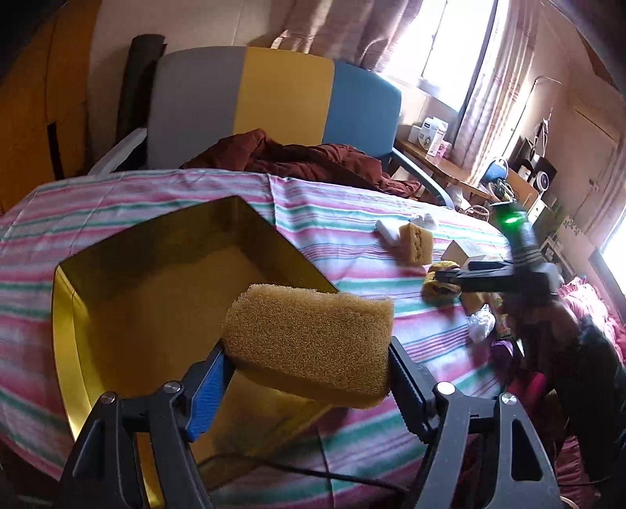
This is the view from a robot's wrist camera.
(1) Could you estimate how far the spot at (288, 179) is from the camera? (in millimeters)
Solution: 510mm
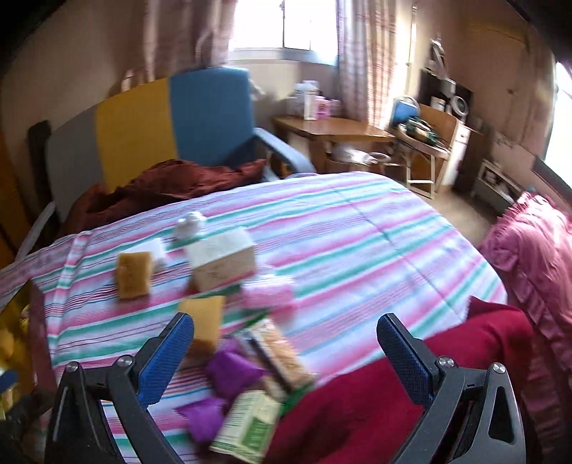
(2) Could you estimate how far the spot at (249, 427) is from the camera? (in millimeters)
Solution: 140mm
